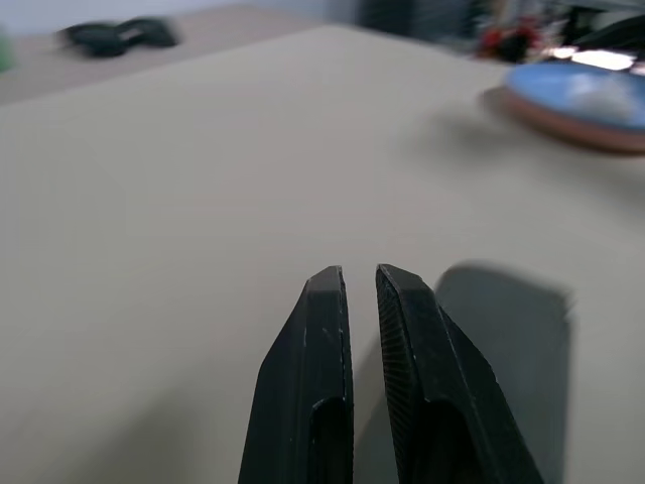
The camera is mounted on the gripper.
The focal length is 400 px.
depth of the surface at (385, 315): 8.7 centimeters.
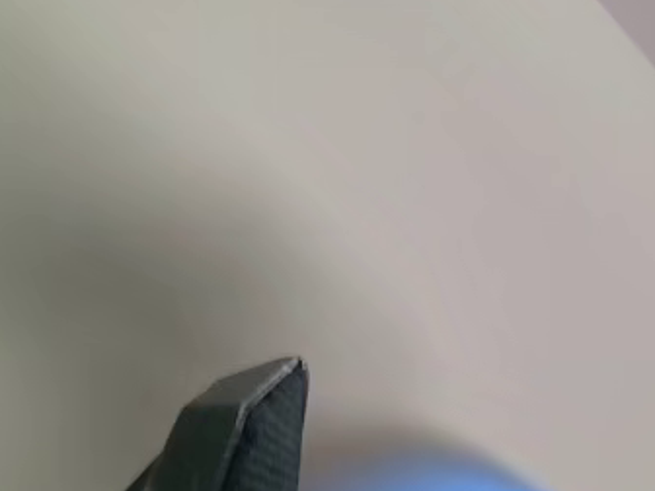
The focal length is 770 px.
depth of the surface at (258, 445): 7.6 centimeters.
